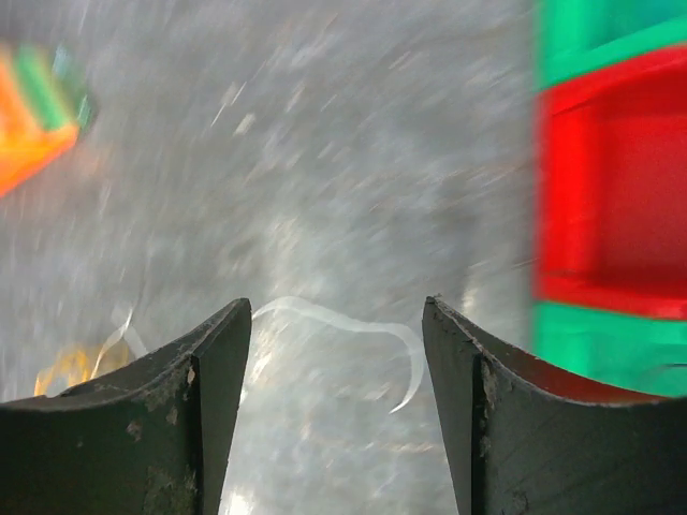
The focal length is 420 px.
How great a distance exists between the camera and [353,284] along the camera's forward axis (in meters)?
0.295

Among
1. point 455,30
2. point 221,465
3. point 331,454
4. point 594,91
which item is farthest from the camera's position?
point 331,454

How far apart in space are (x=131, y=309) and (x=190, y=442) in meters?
0.280

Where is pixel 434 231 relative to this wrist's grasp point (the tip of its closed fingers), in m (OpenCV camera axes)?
(0.064, -0.036, 0.132)

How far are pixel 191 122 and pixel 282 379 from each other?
0.669 ft

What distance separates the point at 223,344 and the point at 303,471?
0.782ft

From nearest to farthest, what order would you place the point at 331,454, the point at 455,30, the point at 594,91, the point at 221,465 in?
1. the point at 221,465
2. the point at 594,91
3. the point at 455,30
4. the point at 331,454

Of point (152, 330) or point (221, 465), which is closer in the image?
point (221, 465)

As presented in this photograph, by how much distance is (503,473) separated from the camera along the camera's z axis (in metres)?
0.079

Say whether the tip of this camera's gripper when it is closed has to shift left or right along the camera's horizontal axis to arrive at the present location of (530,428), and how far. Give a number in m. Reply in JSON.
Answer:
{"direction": "right", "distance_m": 0.033}

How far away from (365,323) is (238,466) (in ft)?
0.502

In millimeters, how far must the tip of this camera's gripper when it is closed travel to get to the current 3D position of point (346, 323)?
152

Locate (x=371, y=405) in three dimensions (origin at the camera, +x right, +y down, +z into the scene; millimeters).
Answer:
(22, 104, 298)

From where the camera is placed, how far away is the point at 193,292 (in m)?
0.322

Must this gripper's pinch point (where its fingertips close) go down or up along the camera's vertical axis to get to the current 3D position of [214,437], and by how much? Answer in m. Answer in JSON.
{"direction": "down", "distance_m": 0.028}

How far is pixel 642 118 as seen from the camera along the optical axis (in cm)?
24.6

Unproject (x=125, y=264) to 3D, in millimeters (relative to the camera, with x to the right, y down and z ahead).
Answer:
(-173, 5, 334)

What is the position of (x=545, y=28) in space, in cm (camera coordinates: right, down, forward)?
(12.6, -14.2, 25.6)

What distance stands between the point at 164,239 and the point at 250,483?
7.87 inches

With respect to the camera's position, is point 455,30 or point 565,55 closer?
point 565,55

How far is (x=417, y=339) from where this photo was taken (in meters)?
0.288

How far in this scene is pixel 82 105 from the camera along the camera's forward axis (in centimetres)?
33.2

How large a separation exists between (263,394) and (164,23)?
11.44 inches

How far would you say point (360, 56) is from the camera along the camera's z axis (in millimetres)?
285

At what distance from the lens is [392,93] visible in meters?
0.282

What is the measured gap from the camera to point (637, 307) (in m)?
0.211

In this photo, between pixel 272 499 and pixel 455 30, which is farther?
pixel 272 499
